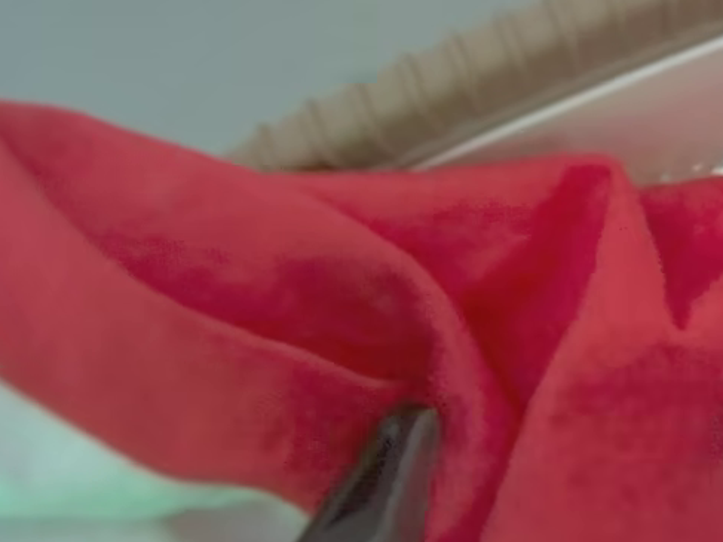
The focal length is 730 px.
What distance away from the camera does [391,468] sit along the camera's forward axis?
0.090 m

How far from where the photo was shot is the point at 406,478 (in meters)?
0.089

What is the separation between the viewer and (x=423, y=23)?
0.267 meters

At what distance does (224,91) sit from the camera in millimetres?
291

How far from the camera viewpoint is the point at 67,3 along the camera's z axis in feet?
1.050

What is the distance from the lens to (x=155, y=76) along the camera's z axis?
0.991ft

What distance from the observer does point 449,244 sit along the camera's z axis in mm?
107
